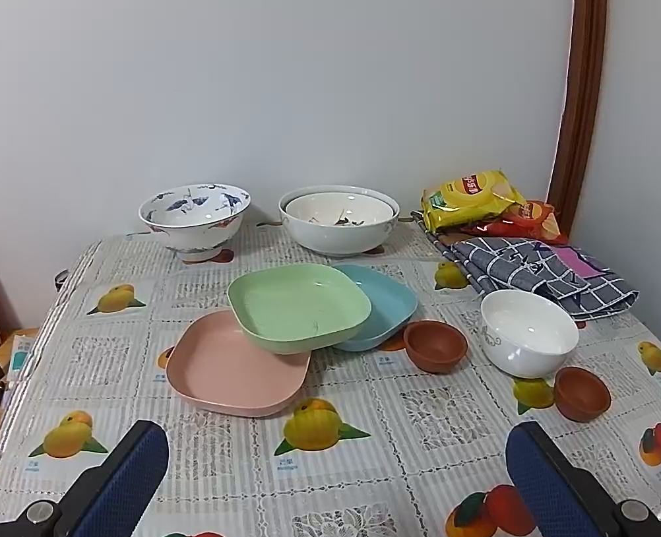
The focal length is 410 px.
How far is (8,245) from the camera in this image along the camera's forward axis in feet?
2.108

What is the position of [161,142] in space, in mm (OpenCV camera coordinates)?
(-294, -227, 648)

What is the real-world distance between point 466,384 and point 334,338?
0.155 metres

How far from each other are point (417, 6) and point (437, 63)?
0.119 m

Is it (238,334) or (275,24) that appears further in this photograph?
(275,24)

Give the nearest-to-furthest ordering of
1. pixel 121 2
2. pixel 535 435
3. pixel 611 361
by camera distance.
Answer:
pixel 535 435 → pixel 611 361 → pixel 121 2

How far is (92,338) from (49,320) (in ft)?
0.336

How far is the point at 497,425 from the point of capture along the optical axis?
35.5 centimetres

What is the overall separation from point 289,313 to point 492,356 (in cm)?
23.1

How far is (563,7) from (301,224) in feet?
2.437

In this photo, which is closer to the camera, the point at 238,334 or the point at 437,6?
the point at 238,334

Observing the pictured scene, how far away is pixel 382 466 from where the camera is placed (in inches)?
12.50

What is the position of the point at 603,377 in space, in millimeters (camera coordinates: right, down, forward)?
(339, 126, 409)

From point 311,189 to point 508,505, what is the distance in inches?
23.52

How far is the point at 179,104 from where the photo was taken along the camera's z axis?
625 mm

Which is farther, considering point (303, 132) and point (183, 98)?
point (303, 132)

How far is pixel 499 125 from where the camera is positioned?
2.478ft

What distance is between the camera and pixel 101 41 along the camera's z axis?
53.0 centimetres

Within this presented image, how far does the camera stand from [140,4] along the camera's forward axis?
517 millimetres

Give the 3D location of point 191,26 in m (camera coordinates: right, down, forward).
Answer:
(-0.229, -0.409, 0.561)

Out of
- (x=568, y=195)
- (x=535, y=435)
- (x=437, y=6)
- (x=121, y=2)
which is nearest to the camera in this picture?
(x=535, y=435)

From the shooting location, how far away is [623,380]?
405 millimetres

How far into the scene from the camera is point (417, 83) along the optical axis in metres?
0.688
